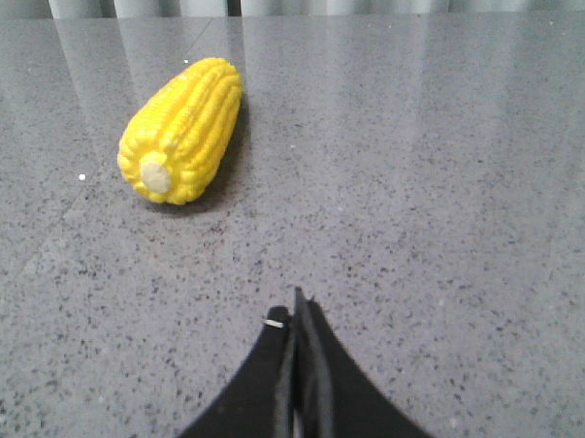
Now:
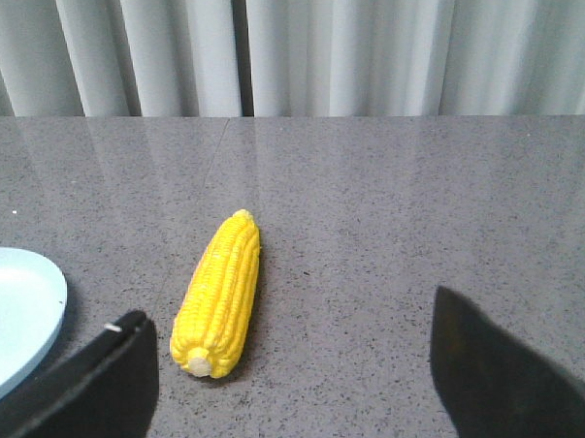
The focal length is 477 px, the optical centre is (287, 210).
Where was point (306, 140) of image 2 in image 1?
[299, 31]
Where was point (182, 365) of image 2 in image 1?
[135, 184]
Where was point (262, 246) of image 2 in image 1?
[245, 104]
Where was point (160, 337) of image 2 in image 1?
[113, 178]
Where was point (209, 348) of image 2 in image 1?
[166, 150]
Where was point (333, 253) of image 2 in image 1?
[330, 109]
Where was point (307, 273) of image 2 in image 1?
[299, 125]
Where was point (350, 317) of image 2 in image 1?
[352, 158]
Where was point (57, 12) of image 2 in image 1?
out of view
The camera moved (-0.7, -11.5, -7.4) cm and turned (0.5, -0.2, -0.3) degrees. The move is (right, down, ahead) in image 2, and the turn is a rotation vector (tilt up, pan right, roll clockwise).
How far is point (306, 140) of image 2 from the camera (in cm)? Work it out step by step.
Same point in image 1: (299, 31)
Lens distortion: small
Without the rotation = (299, 31) rotated by (-0.5, 0.2, 0.3) degrees = (302, 36)
Disparity in y = 36 - 140 = -104 px
Pixels from centre = 36 - 210 = -174 px
Depth = (focal length * move down - pixels from centre * move ahead) / disparity = (477 * (-11.5) - (-174) * (-7.4)) / (-104) = (-5485.5 - 1287.6) / (-104) = -6773.1 / (-104) = 65.1 cm
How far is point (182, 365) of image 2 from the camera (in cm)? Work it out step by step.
Same point in image 1: (135, 184)
Lens distortion: small
Without the rotation = (135, 184) rotated by (-0.5, 0.2, 0.3) degrees = (137, 187)
Disparity in y = 187 - 365 = -178 px
Pixels from centre = 187 - 210 = -23 px
Depth = (focal length * move down - pixels from centre * move ahead) / disparity = (477 * (-11.5) - (-23) * (-7.4)) / (-178) = (-5485.5 - 170.2) / (-178) = -5655.7 / (-178) = 31.8 cm
